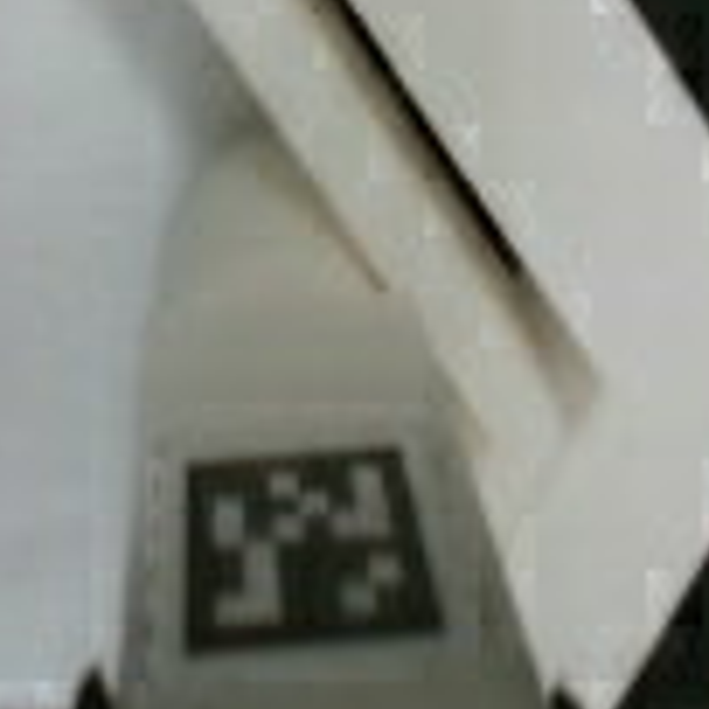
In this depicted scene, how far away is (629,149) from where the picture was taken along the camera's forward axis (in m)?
0.131

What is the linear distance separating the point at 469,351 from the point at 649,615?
33mm

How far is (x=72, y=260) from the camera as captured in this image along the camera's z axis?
154mm

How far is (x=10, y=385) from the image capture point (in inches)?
6.20

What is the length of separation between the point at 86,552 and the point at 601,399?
77 mm

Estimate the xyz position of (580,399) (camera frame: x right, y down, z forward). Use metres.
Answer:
(0.028, 0.003, 0.138)

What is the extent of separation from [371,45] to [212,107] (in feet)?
0.097

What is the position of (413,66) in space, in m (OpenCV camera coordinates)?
(0.007, -0.019, 0.126)

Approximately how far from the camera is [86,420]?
160mm

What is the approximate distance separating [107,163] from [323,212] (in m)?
0.044

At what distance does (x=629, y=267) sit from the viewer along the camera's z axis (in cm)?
13.4

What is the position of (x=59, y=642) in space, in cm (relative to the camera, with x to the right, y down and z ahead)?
(-4.5, 2.5, 16.8)

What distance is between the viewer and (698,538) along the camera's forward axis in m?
0.144

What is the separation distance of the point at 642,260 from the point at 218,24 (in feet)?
0.174

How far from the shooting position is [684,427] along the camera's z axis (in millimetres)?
140

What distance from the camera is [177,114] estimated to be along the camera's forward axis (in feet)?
0.494

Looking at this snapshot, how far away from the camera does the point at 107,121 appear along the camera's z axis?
150 mm
